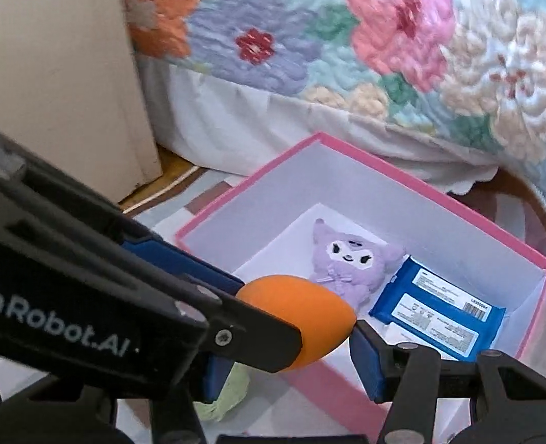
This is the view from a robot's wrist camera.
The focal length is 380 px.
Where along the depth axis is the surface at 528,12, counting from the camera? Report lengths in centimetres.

19.3 centimetres.

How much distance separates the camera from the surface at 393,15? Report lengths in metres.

0.338 metres.

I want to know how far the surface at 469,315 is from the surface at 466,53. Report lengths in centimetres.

24.6 centimetres.

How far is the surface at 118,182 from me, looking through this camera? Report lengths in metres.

0.482 metres.

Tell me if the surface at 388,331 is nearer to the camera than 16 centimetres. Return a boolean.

False

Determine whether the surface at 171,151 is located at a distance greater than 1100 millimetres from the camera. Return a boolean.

False

